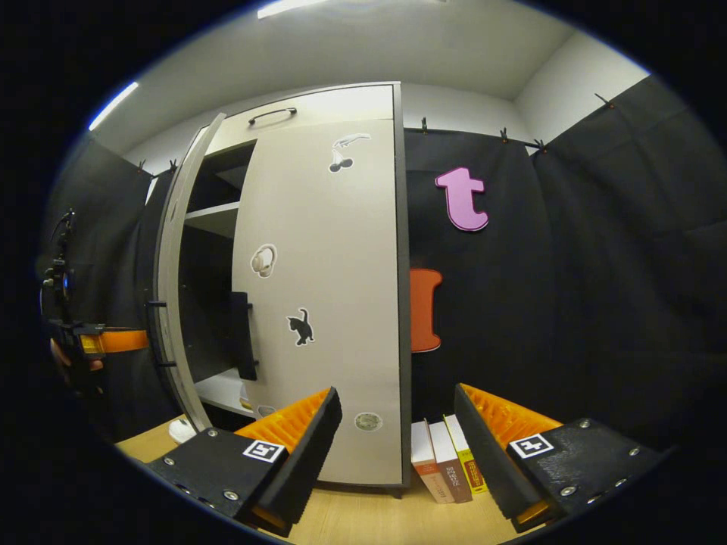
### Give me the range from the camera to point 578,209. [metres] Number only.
0.470

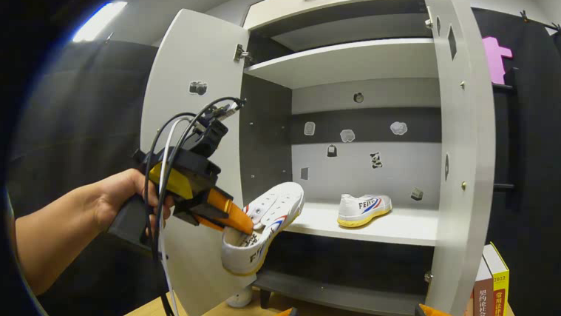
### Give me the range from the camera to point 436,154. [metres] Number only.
0.594

